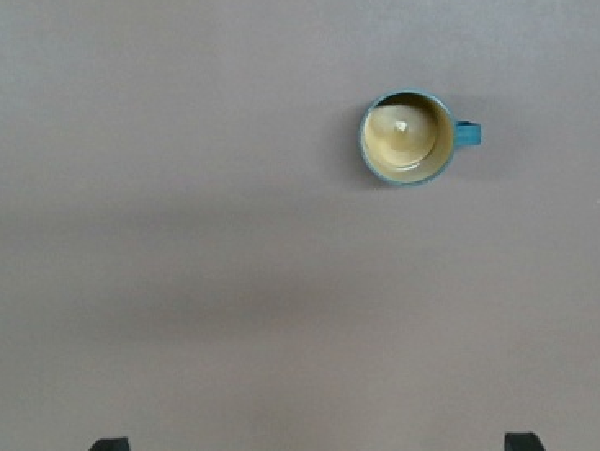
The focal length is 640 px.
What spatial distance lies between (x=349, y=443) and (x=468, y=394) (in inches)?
5.66

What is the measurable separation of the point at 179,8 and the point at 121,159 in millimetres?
161

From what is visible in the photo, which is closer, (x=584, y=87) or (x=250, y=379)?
(x=584, y=87)

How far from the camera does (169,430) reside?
2.384 feet

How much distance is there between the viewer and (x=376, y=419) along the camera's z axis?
2.274 ft

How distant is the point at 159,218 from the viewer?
2.205 feet

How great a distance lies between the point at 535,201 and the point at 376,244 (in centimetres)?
16.6

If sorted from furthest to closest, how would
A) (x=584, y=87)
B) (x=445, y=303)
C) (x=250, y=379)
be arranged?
(x=250, y=379) → (x=445, y=303) → (x=584, y=87)

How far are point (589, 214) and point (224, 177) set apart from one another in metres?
0.372

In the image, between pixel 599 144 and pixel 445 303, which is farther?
pixel 445 303

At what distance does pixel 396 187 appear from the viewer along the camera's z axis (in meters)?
0.634

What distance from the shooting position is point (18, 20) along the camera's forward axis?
25.35 inches

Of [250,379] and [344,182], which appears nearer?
[344,182]

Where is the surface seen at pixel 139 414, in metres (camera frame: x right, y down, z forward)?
(-0.177, 0.210, 0.726)

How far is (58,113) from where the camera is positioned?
2.167 ft

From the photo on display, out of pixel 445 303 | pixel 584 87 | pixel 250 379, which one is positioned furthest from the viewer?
pixel 250 379

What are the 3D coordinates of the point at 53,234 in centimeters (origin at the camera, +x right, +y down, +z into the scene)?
(-25.7, 0.9, 69.0)

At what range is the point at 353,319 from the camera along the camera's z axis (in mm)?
671

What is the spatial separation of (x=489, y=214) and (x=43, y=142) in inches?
18.13

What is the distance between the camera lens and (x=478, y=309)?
65.1 centimetres

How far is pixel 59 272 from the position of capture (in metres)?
0.699

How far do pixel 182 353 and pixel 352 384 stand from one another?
18.8 centimetres

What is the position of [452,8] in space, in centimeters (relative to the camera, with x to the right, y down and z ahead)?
(14.5, -20.7, 58.9)
